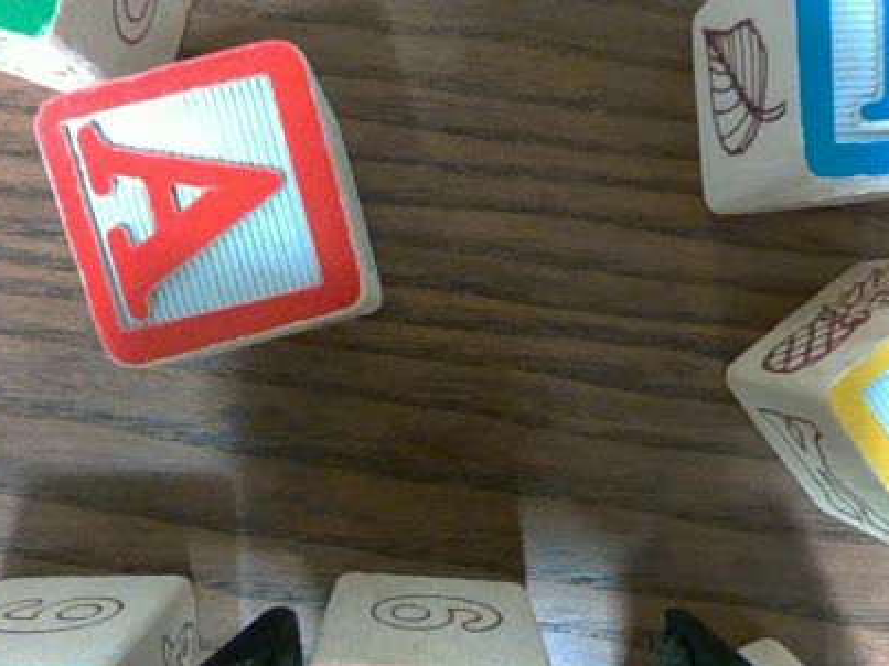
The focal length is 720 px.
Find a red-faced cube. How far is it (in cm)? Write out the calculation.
Position in the image: (193, 146)
Endpoints: (171, 67), (244, 342)
Size in the image = √((244 - 171)² + (342 - 67)²) = 285 px
Physical size ≈ 2.9 cm
Depth = focal length × physical size / size in the image = 720 × 2.9 / 285 = 7.3 cm
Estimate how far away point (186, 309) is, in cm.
7.6
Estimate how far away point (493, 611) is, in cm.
10.0
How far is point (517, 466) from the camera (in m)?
0.111
